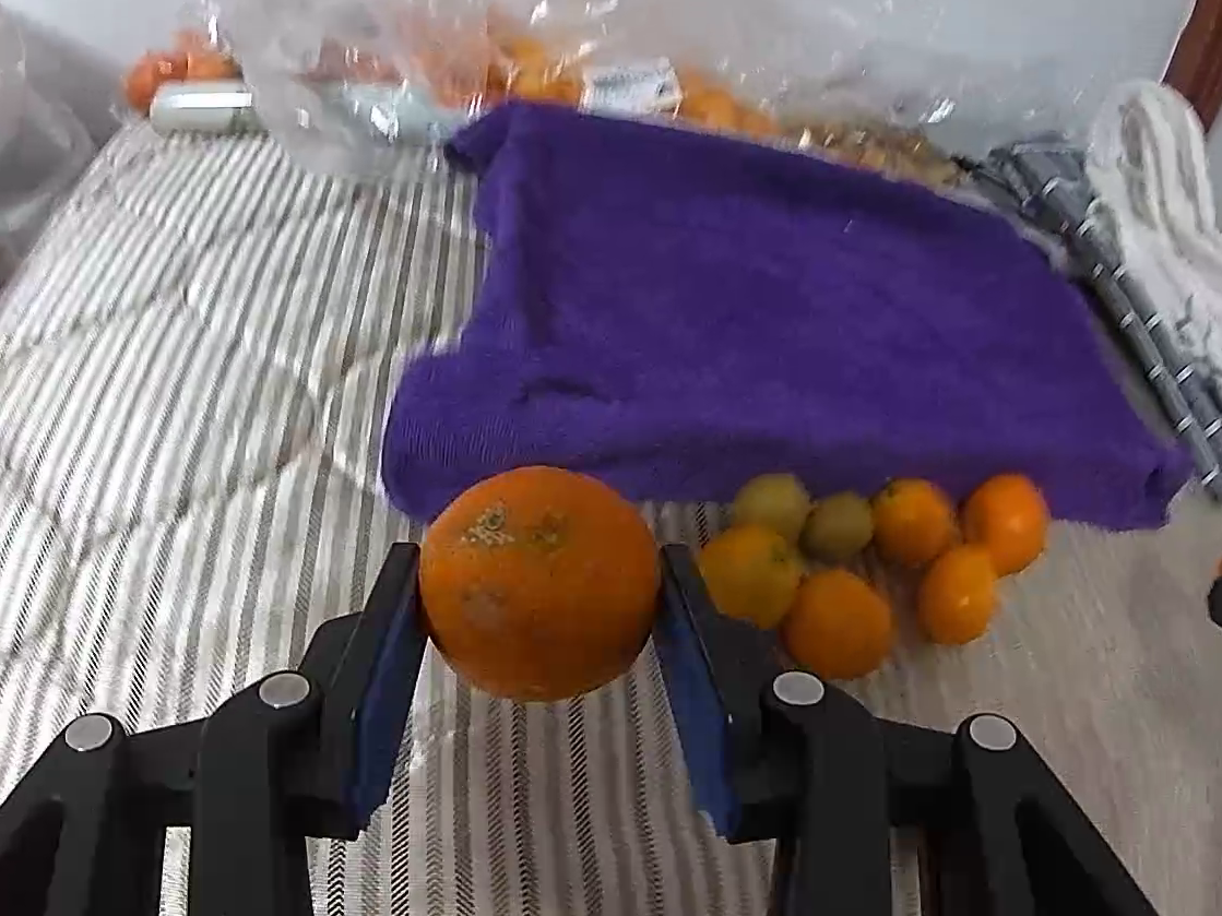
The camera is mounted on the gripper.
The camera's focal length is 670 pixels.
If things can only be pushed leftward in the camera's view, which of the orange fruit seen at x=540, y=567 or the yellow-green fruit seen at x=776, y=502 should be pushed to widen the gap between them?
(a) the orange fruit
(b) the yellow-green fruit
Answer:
(a) the orange fruit
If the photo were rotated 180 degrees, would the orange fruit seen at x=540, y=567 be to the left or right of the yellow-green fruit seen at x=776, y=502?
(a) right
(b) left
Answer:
(a) right
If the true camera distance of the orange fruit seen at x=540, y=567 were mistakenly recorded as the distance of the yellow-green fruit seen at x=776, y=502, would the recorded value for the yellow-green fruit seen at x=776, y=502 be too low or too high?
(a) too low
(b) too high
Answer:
(a) too low
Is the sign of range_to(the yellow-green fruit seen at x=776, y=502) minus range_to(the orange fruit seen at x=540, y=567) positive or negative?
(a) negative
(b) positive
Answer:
(b) positive
